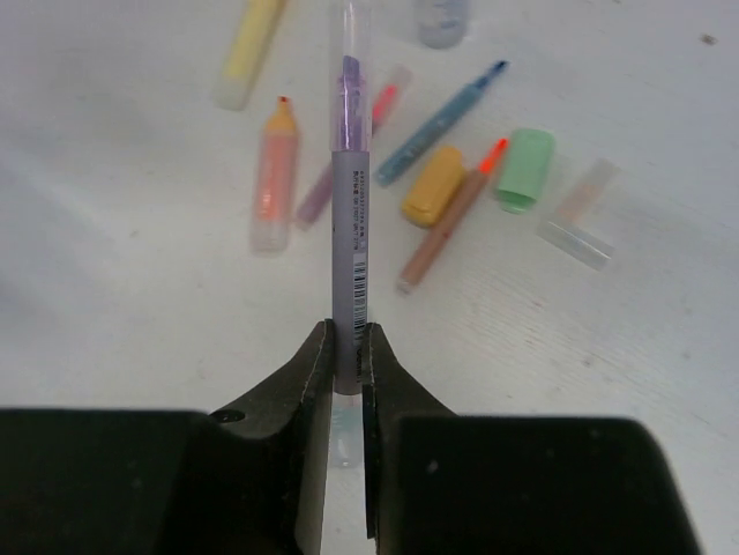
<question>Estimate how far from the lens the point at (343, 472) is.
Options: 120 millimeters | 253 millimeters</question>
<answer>253 millimeters</answer>
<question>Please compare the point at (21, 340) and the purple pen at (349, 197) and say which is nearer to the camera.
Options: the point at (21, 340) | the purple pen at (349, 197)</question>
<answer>the purple pen at (349, 197)</answer>
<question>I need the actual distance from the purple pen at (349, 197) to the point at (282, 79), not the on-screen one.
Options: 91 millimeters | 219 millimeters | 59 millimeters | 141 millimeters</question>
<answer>219 millimeters</answer>
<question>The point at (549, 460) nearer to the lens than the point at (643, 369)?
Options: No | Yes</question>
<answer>Yes</answer>
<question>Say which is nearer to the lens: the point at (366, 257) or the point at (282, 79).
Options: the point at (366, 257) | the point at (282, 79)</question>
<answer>the point at (366, 257)</answer>
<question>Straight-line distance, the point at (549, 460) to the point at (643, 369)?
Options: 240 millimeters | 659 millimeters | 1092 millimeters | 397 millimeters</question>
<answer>240 millimeters</answer>
